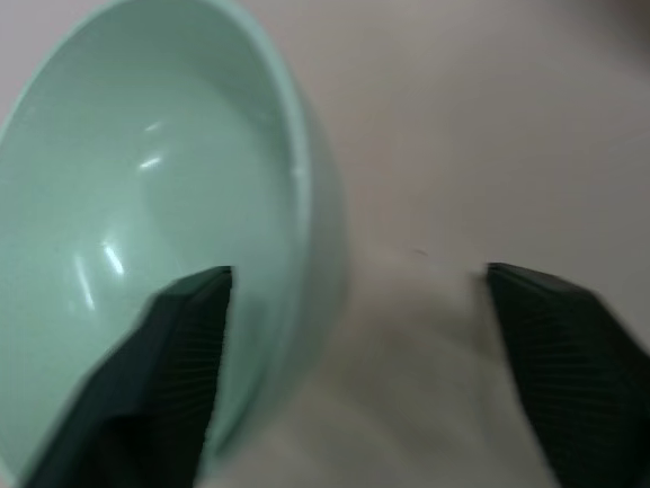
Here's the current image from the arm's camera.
Operator: Compute the depth of the spot at (125, 280) in camera coordinates. Tell me briefly.
Robot: Maybe 7.2 inches.
Operator: In terms of distance to the camera, which is greater: the spot at (49, 451) or the spot at (184, 145)? Answer in a sentence.
Robot: The spot at (184, 145) lies farther out.
Operator: Work out how far the spot at (134, 225) is from the camera's viewpoint. Tell me briefly.
Robot: Roughly 7.3 inches from the viewpoint.
Operator: So how far away from us is the spot at (80, 58) in this picture? Tell me briefly.
Robot: 6.1 inches or so.
Operator: What depth does the camera see the spot at (50, 265) at? Tell me briefly.
Robot: About 7.1 inches from the camera.
Operator: The spot at (158, 183): more than 6 inches from the lens or not? (yes/no)
Robot: yes
Operator: What distance is there between the spot at (50, 265) and the spot at (184, 145)? Tell me briefly.
Robot: 2.9 inches
Operator: I'm wondering how far the spot at (80, 58) is from the spot at (49, 451). Tell me briefly.
Robot: Approximately 5.6 inches.
